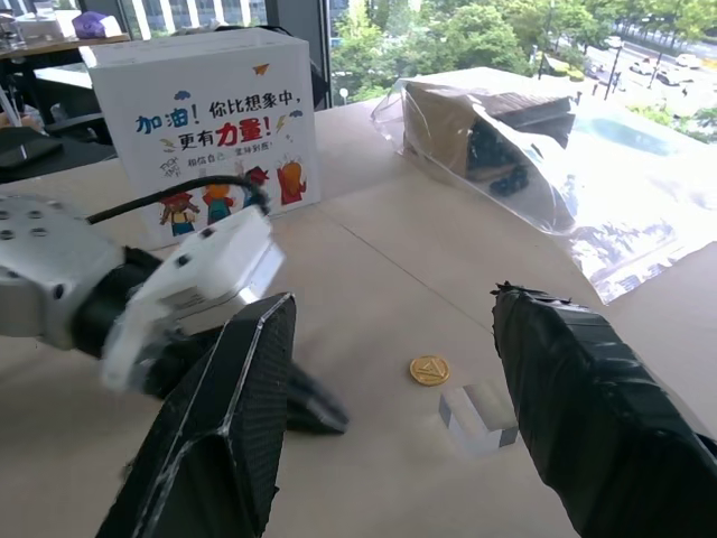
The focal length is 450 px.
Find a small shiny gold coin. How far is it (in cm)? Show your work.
Pixel: (429, 369)
Edges: (410, 370), (449, 370)
Apparent size = 449 - 410 = 39 px
Real size ~ 2.3 cm
Distance from the camera = focal length * real size / apparent size = 450 * 2.3 / 39 = 26.5 cm
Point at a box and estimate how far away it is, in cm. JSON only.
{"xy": [199, 105], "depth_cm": 33.2}
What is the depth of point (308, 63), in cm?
36.1
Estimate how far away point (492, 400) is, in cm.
22.8
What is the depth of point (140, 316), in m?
0.179
